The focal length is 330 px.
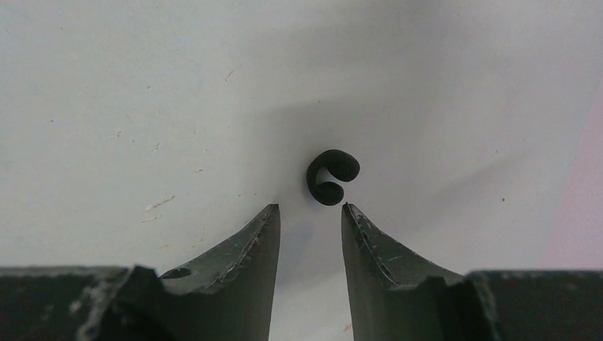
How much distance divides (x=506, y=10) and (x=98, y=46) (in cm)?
22.9

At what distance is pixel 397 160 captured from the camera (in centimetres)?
19.3

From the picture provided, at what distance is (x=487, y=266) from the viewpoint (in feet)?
1.131

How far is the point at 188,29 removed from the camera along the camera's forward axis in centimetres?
10.7

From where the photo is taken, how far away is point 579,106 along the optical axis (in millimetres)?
350

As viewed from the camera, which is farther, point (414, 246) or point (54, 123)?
point (414, 246)

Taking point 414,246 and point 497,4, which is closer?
point 497,4

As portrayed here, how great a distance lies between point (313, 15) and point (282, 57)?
0.021 meters

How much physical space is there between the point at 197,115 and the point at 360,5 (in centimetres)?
8.4

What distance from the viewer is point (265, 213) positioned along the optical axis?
0.129m

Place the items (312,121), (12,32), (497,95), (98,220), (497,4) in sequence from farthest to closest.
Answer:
(497,95) → (497,4) → (312,121) → (98,220) → (12,32)

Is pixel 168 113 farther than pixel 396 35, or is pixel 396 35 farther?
pixel 396 35

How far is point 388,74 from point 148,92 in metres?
0.111

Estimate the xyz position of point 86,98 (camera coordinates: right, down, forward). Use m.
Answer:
(-0.062, -0.021, 0.097)

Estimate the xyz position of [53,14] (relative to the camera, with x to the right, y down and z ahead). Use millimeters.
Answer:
(-64, -40, 87)

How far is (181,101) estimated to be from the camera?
11.3cm

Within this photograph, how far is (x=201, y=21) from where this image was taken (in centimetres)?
10.8

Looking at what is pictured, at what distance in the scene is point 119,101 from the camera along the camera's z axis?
0.336 feet

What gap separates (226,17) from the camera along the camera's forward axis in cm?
11.2

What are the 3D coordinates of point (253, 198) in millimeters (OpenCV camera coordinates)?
(-20, 12, 143)

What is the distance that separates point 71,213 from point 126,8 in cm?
6.4

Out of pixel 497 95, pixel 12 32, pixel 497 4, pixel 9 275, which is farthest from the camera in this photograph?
pixel 497 95

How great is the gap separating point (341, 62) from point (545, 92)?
24.3 centimetres
